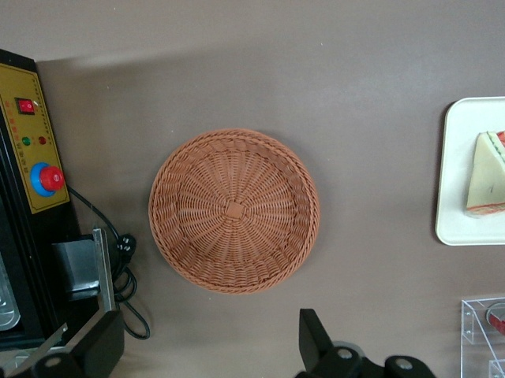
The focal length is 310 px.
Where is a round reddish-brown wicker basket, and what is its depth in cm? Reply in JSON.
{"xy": [233, 204], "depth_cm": 56.2}
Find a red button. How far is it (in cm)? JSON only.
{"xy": [51, 175], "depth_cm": 50.9}
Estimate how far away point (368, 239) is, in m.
0.58
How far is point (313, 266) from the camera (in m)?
0.59
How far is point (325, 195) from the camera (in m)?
0.57
